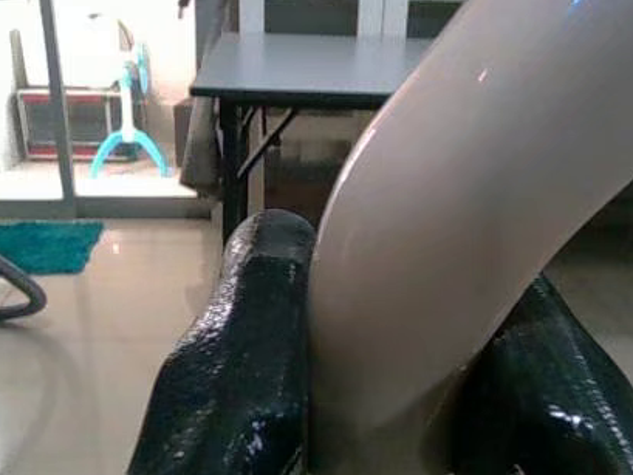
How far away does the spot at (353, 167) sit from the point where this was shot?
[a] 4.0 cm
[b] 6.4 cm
[b]
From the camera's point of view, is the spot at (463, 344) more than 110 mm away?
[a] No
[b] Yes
[a]
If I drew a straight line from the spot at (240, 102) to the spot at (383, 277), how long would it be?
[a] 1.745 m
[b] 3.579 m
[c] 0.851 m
[c]
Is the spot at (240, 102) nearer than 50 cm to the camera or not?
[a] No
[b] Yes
[a]
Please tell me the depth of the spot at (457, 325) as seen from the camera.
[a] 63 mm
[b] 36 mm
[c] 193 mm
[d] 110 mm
[a]
